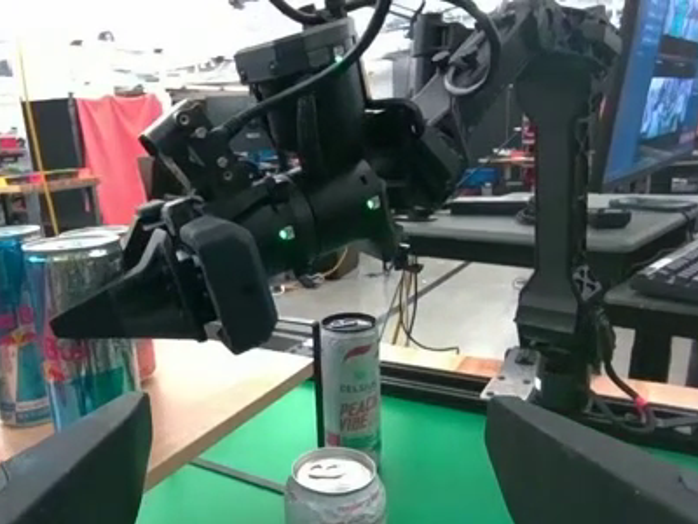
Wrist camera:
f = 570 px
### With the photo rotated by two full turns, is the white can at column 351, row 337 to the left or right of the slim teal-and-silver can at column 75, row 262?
Right

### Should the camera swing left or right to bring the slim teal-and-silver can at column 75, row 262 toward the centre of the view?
Left

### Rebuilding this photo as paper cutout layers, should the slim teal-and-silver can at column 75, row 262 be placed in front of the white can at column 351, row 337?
Yes

